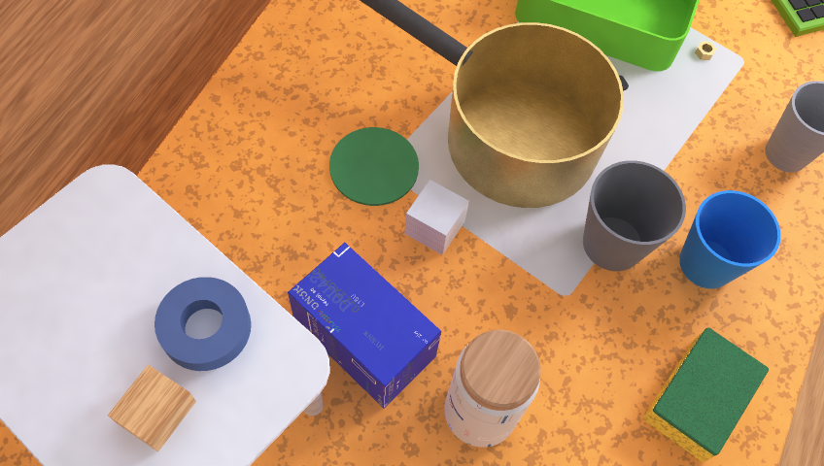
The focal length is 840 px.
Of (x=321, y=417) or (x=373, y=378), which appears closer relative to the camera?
(x=373, y=378)

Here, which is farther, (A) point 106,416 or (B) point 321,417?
(B) point 321,417

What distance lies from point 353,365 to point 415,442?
0.093 metres

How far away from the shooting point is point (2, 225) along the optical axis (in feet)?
2.915

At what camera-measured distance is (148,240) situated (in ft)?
2.253

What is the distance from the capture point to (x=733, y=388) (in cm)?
76.1

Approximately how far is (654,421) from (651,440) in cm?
2.0

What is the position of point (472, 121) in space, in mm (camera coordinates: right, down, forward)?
(67, -122, 916)

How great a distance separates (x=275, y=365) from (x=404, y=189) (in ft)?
0.952

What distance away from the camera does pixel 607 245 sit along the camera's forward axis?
0.791 m

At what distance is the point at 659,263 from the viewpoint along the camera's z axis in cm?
85.4

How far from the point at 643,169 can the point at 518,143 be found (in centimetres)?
15.3

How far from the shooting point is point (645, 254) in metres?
0.801

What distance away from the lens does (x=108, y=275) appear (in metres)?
0.671

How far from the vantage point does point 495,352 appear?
65.8 centimetres

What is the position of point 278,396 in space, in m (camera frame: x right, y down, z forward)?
(-0.101, 0.124, 0.634)

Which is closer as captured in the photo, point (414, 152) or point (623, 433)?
point (623, 433)

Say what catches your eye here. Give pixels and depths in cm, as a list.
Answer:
- pot [523, 107]: 92.8 cm
- nut [707, 48]: 97.6 cm
